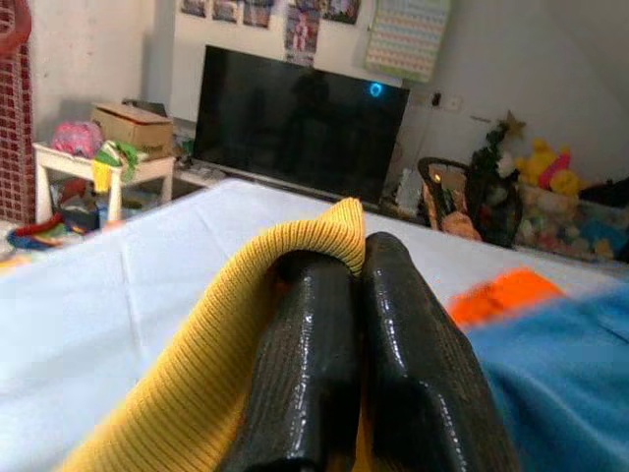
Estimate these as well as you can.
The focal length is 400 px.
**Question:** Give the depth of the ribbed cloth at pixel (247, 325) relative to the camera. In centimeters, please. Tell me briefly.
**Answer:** The camera is separated from the ribbed cloth at pixel (247, 325) by 7.9 cm.

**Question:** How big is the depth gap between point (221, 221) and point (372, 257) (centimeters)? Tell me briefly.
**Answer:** The camera's distance to point (221, 221) is greater than its distance to point (372, 257) by 46.7 cm.

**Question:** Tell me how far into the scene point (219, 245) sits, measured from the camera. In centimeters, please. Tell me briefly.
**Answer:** Point (219, 245) appears at a camera distance of 47.2 cm.

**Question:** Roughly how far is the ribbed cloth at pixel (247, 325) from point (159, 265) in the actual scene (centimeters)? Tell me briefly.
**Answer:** Between the ribbed cloth at pixel (247, 325) and point (159, 265), the distance is 34.6 cm.

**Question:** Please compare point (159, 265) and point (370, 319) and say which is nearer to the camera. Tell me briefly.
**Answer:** Point (159, 265) and point (370, 319) differ in depth, and the closer of them is point (370, 319).

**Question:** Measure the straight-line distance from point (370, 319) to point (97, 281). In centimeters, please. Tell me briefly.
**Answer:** Measured point to point, point (370, 319) and point (97, 281) are 34.2 cm apart.

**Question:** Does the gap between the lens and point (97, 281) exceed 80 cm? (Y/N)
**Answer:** N.

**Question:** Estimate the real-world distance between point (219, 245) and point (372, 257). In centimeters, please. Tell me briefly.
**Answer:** The actual distance between point (219, 245) and point (372, 257) is close to 41.1 cm.

